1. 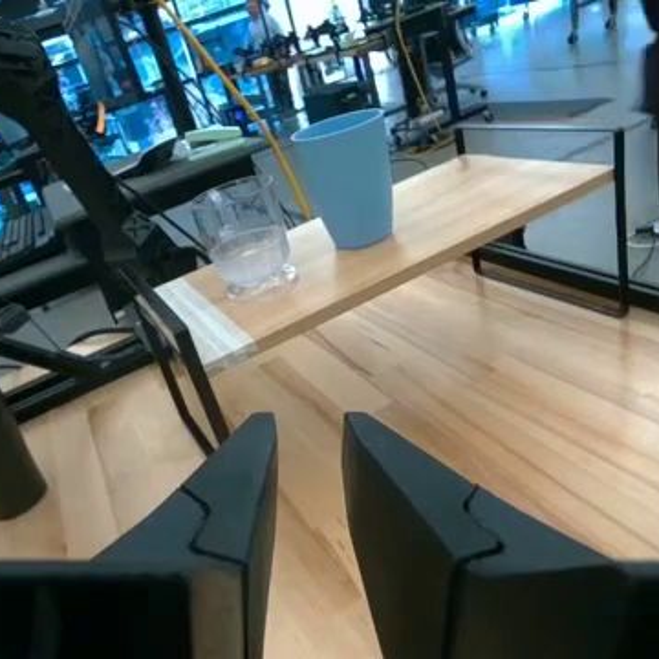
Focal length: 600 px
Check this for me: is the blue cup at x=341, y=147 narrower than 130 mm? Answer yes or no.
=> Yes
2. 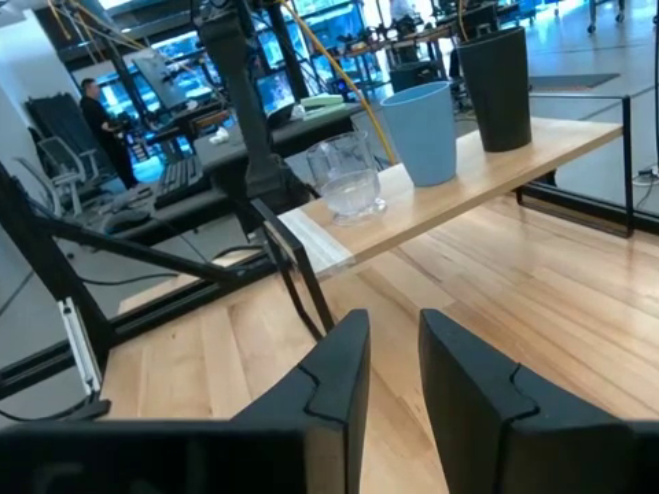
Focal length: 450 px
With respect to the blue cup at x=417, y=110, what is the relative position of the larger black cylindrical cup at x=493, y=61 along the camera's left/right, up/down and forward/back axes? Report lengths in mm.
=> 89 mm to the right, 64 mm up, 25 mm forward
